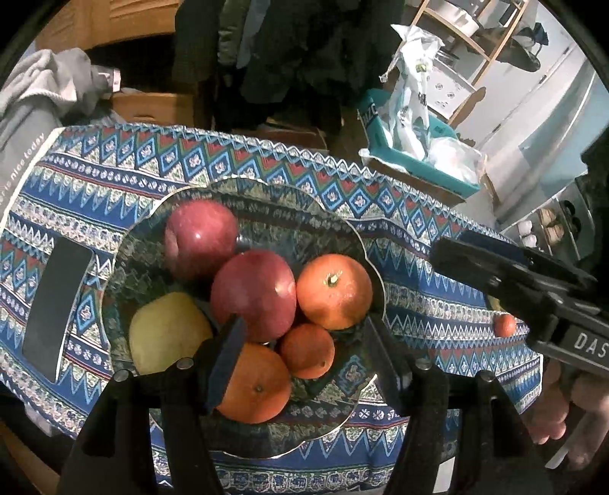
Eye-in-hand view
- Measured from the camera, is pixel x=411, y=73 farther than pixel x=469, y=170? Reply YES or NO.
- NO
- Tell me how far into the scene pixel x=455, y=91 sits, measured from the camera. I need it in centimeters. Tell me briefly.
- Looks like 47.6 cm.
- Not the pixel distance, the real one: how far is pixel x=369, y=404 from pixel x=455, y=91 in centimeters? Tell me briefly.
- Roughly 83.1 cm.
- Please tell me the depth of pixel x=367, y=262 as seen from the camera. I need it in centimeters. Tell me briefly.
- It's 20.9 cm away.
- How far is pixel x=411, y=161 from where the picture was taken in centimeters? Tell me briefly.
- About 42.5 cm from the camera.
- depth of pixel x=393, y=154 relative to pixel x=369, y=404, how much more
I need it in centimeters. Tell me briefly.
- About 22.9 cm.
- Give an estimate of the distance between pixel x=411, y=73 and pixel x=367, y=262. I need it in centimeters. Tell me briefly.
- Best guess: 41.8 cm.
